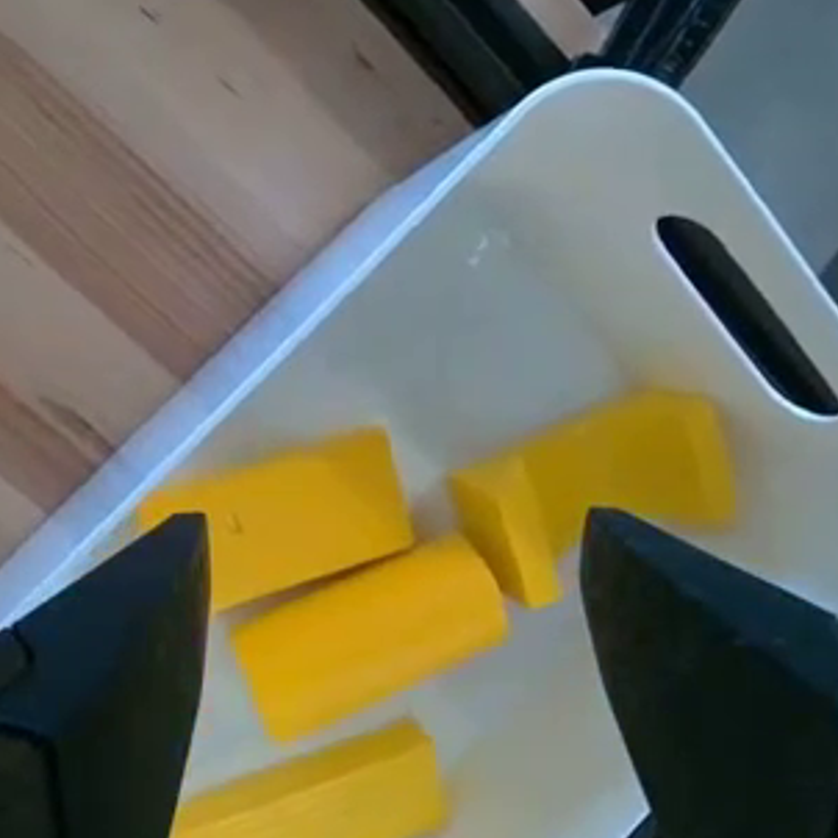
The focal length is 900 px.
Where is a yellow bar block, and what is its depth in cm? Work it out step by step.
Location: (306, 511)
Opposite edges: (258, 465), (294, 585)
Size in pixels = √((294 - 258)² + (585 - 465)²) = 125 px
True size ≈ 3.0 cm
Depth = focal length · true size / size in pixels = 900 · 3.0 / 125 = 21.6 cm
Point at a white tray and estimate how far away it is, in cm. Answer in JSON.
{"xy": [498, 303], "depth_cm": 23.2}
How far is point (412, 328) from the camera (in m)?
0.228
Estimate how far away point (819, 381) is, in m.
0.190
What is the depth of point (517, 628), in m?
0.246
